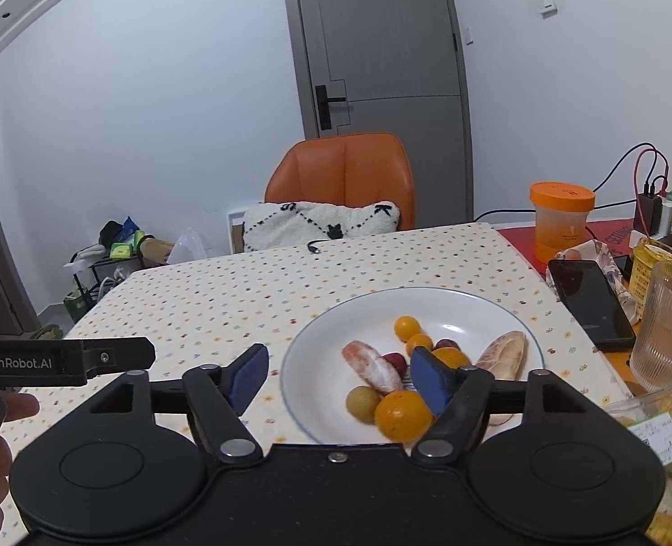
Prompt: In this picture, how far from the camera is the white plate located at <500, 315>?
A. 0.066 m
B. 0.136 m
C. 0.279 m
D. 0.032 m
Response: C.

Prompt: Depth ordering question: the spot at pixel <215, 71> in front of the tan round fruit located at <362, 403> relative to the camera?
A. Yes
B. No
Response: B.

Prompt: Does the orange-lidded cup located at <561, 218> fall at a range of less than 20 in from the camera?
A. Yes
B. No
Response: A.

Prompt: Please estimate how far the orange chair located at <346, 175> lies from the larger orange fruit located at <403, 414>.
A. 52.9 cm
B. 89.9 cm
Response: B.

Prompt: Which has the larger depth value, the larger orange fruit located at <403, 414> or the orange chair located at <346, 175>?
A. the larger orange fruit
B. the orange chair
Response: B.

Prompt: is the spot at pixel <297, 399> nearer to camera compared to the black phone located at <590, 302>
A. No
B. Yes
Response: B.

